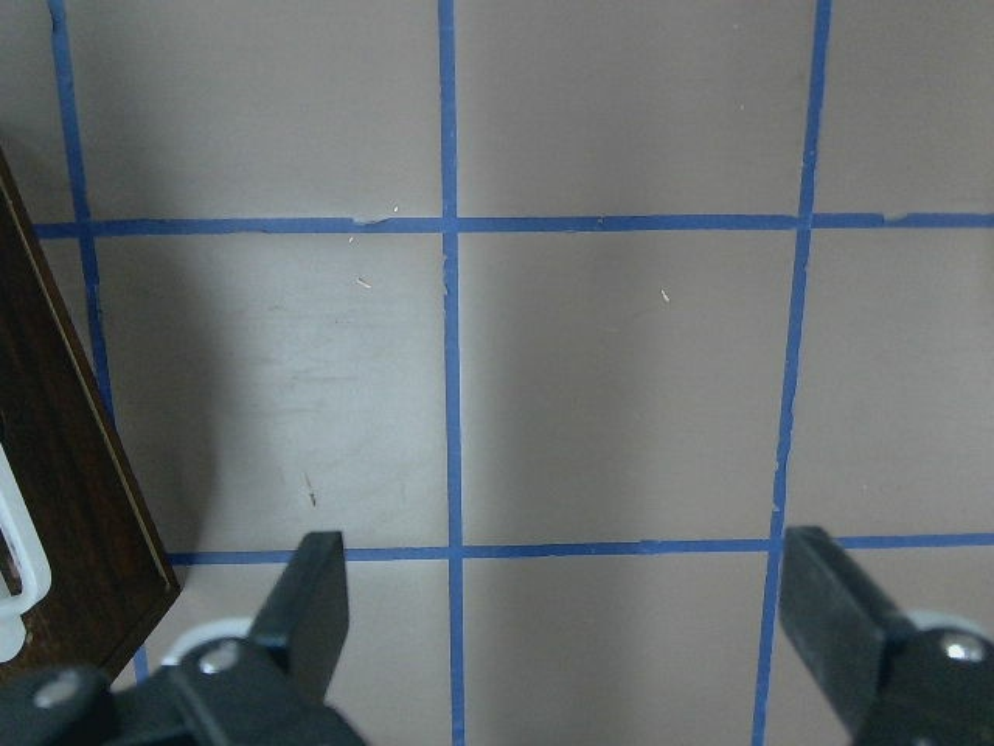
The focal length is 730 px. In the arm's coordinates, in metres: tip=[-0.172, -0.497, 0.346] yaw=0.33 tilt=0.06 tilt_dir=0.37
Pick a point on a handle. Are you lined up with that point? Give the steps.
Handle: at (16, 519)
Spot straight below the gripper: (509, 325)
Error right in the image ~ -0.238 m
Error up in the image ~ -0.061 m
Image right, in the arm's axes = (cos(yaw), sin(yaw)) = (cos(0.33), sin(0.33)) = (0.946, 0.324)
Image up, in the arm's axes = (-sin(yaw), cos(yaw)) = (-0.324, 0.946)
Move = error right * image right + error up * image up = -0.238 * (0.946, 0.324) + (-0.061) * (-0.324, 0.946) = (-0.205, -0.135) m
Target = tip + move = (-0.172, -0.497) + (-0.205, -0.135) = (-0.377, -0.632) m
Length of the move = sqrt((-0.205)**2 + (-0.135)**2) = 0.245 m
Lined up (within 0.02 m)? 0.245 >= 0.02, so no
